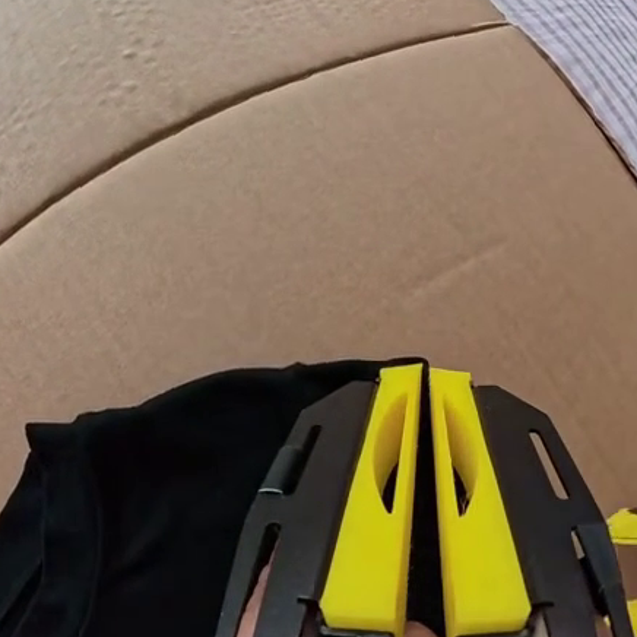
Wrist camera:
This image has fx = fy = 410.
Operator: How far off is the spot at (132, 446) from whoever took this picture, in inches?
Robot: roughly 9.1 inches
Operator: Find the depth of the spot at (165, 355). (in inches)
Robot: roughly 10.5 inches
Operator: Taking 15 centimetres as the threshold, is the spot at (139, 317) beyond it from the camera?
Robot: yes
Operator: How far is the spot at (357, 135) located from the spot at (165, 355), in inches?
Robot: roughly 9.2 inches
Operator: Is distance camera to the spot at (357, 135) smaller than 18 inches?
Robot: yes
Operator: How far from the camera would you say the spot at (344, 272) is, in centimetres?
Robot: roughly 30.5 centimetres
